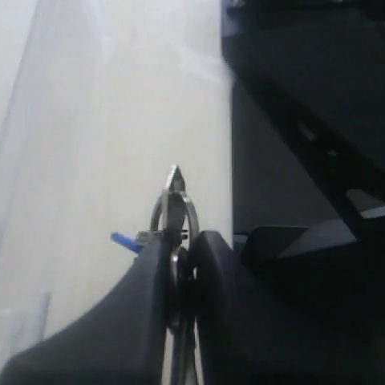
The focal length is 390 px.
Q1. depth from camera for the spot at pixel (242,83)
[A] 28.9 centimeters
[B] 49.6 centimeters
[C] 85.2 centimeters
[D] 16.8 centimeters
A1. [A] 28.9 centimeters

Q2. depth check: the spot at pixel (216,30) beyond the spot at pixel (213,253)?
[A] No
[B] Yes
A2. [B] Yes

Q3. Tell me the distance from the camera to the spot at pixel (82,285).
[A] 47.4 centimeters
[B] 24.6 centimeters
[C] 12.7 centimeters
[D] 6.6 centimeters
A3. [B] 24.6 centimeters

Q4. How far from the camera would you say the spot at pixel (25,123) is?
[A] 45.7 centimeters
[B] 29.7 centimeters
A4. [B] 29.7 centimeters

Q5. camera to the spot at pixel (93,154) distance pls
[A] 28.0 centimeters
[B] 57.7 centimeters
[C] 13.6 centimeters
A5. [A] 28.0 centimeters

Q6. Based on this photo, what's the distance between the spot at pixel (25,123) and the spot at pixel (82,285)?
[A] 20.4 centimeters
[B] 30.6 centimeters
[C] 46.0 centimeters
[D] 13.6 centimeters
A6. [D] 13.6 centimeters

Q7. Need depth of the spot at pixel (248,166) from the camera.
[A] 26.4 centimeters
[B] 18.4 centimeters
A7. [A] 26.4 centimeters

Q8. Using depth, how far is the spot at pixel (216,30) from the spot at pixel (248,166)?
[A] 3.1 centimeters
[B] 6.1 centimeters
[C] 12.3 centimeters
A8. [C] 12.3 centimeters

